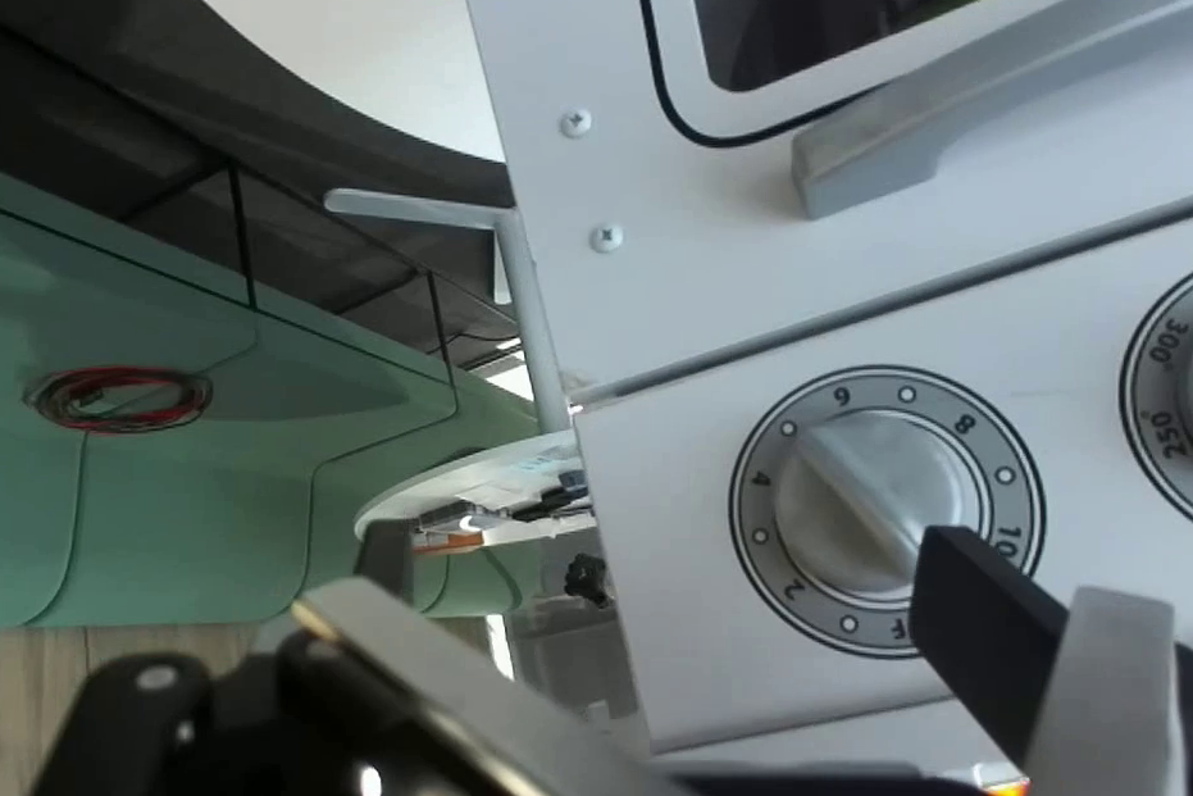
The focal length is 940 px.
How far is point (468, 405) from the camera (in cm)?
243.6
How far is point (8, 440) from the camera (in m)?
1.84
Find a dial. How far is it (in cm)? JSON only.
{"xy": [880, 455], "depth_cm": 18.9}
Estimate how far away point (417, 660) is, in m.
0.10
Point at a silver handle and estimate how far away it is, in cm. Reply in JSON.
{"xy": [870, 150], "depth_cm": 18.7}
